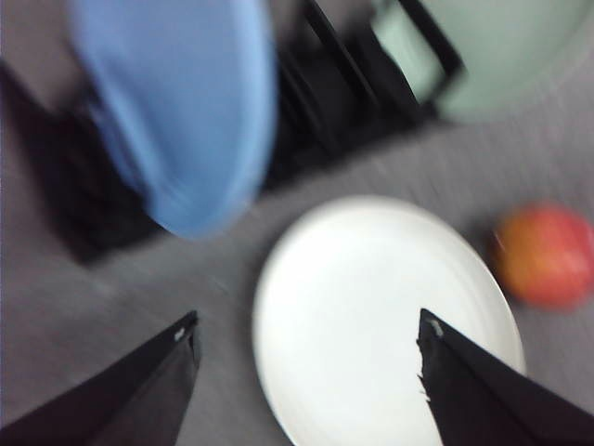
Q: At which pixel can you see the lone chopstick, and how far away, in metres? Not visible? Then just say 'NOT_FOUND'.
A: NOT_FOUND
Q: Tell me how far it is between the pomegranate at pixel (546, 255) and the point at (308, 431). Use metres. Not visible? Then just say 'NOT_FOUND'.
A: 0.217
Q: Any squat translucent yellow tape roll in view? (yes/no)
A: No
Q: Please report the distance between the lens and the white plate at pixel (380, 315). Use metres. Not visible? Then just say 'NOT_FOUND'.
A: 0.336
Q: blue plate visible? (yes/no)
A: Yes
